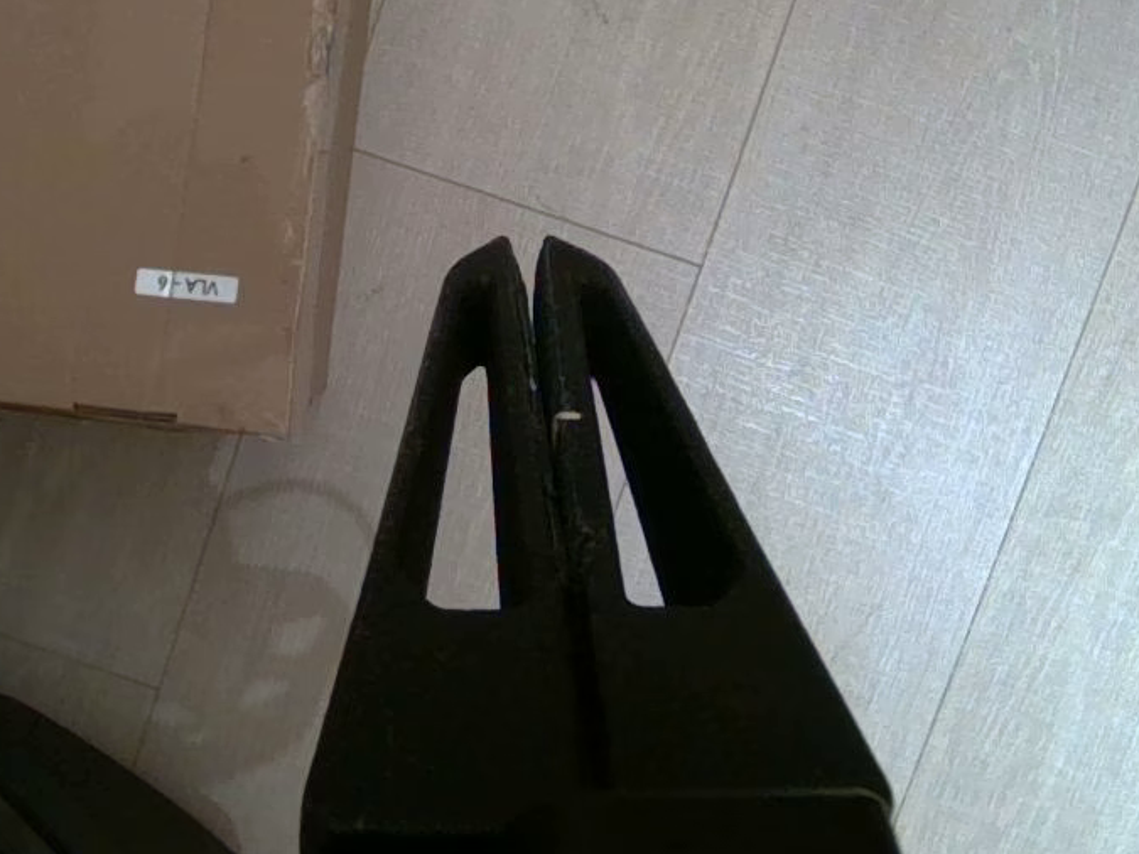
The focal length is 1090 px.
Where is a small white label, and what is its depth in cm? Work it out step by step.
Position in the image: (167, 284)
Edges: (137, 281), (236, 290)
Size in the image = sqrt((236 - 137)^2 + (290 - 281)^2) = 99 px
Real size ≈ 4.1 cm
Depth = focal length * real size / size in the image = 1090 * 4.1 / 99 = 45.1 cm
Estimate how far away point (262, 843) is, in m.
0.649
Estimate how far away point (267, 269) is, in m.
0.454
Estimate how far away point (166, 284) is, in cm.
45.4
